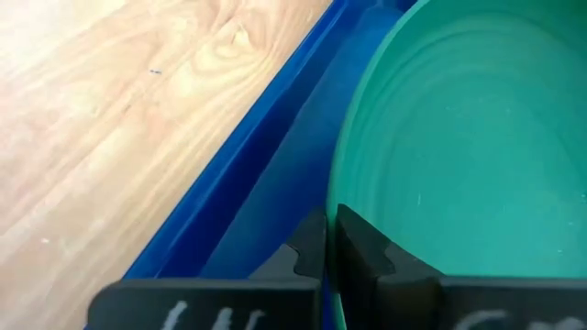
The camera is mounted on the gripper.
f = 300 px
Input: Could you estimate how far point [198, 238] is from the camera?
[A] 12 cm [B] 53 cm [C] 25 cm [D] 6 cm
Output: A
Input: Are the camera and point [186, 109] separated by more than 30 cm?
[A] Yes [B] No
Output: B
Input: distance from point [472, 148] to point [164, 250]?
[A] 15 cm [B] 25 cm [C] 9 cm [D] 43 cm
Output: A
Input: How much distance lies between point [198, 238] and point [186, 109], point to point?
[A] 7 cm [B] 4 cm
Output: A
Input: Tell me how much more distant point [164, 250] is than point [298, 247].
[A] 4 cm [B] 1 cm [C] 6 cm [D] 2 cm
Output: A
